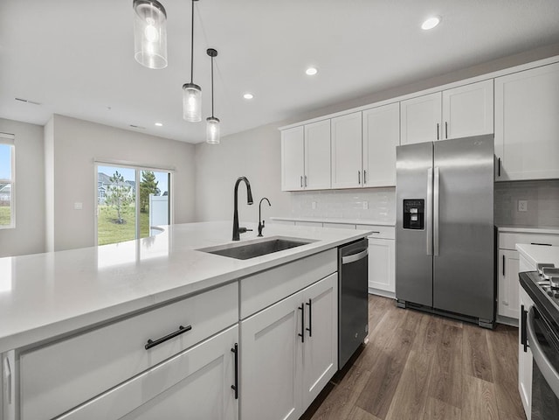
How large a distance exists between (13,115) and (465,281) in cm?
700

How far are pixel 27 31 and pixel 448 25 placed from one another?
12.1ft

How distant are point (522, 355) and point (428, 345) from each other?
0.82 meters

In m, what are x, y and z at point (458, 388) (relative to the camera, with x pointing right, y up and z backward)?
(1.15, -1.14, -1.61)

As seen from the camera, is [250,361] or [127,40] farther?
[127,40]

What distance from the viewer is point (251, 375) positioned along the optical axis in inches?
39.4

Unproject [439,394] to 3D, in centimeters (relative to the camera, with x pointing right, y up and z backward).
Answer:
(100, -114, -157)

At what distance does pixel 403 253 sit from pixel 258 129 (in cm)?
364

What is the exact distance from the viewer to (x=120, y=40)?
2367 millimetres

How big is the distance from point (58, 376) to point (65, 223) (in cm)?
506

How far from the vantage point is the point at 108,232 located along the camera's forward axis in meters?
5.10

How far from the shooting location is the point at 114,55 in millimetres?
2594

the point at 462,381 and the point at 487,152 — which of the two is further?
the point at 487,152

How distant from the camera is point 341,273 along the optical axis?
1.66 m

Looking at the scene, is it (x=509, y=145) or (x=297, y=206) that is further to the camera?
(x=297, y=206)

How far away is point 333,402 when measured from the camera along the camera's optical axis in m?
1.51

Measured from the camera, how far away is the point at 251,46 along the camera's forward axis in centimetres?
248

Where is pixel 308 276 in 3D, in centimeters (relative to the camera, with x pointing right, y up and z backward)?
(16, -36, -134)

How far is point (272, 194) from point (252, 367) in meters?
4.06

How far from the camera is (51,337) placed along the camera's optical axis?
1.73 ft

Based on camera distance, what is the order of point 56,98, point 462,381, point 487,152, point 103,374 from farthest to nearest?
point 56,98
point 487,152
point 462,381
point 103,374

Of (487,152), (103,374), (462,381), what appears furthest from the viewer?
(487,152)

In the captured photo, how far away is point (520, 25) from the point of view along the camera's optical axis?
2.20m
